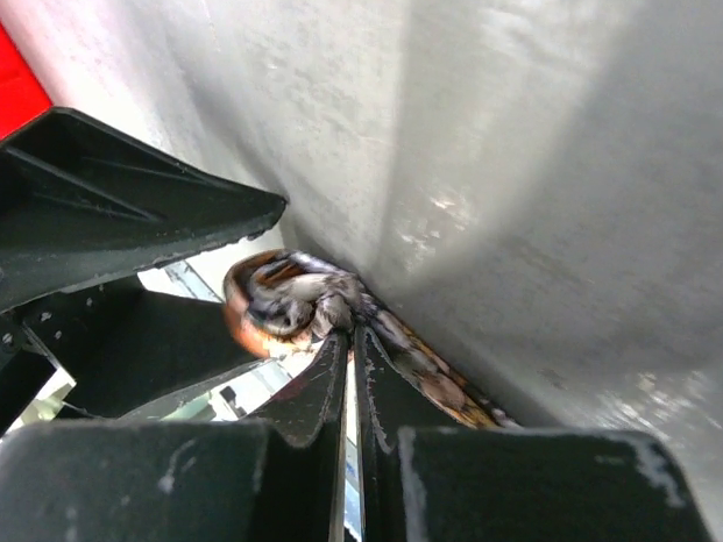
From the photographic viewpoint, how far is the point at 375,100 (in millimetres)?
86

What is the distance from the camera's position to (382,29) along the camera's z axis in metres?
0.074

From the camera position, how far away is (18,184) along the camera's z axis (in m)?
0.135

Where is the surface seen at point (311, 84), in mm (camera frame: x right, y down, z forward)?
(-11, -40, 98)

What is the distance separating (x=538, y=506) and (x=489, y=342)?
77 millimetres

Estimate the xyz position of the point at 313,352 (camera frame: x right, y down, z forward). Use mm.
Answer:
(-15, 25, 140)

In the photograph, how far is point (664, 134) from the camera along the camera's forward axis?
0.052 m

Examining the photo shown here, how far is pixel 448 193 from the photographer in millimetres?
86

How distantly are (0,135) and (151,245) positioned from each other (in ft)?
1.376

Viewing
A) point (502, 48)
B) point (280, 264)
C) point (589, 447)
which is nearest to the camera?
point (589, 447)

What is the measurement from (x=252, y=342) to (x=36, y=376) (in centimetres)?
9.4

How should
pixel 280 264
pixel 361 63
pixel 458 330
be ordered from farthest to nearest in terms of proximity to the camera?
pixel 280 264, pixel 458 330, pixel 361 63

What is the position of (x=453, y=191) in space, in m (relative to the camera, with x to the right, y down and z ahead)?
(0.017, -0.015, 0.084)

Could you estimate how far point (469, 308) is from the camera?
0.339ft

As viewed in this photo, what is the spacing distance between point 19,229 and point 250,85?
0.077m

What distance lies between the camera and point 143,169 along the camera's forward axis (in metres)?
0.149

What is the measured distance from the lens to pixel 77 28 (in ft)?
0.706

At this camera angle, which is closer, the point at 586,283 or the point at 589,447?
the point at 589,447

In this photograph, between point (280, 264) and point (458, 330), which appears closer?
point (458, 330)

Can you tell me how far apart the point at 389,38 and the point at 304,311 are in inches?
3.32

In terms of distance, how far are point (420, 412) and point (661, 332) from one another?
0.133ft

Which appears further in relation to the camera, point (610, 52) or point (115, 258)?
point (115, 258)

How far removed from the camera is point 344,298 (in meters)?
0.138
